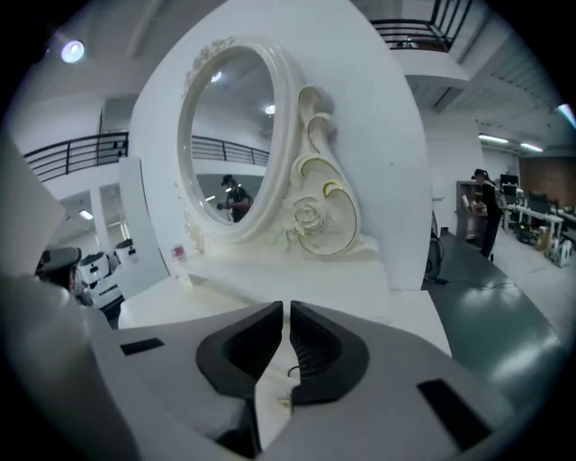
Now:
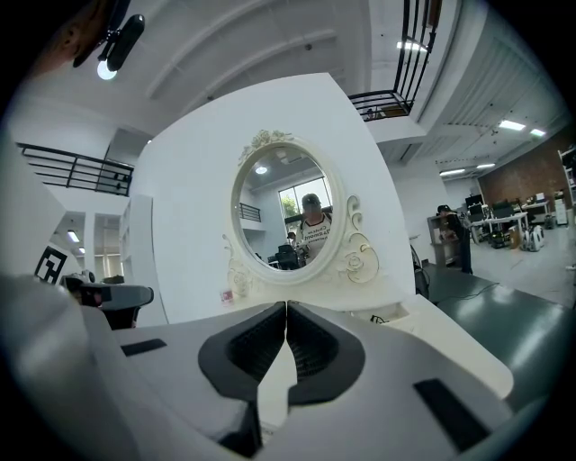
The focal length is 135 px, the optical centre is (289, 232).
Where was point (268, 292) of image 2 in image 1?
[216, 249]
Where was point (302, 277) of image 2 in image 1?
[242, 233]
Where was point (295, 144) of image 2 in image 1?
[238, 46]
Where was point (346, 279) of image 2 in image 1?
[296, 245]
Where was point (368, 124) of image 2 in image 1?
[394, 51]
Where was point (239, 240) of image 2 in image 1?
[187, 187]
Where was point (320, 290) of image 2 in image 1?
[264, 254]
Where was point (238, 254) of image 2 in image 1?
[187, 203]
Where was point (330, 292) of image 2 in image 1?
[276, 260]
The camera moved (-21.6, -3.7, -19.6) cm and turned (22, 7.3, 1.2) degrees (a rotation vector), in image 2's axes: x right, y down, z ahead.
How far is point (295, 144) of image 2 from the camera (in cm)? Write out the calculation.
Same point in image 1: (238, 46)
Lens distortion: too large to triangulate
Depth ≈ 52.2 cm
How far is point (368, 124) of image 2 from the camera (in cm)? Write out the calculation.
Same point in image 1: (394, 51)
Lens distortion: too large to triangulate
Depth ≈ 186.1 cm
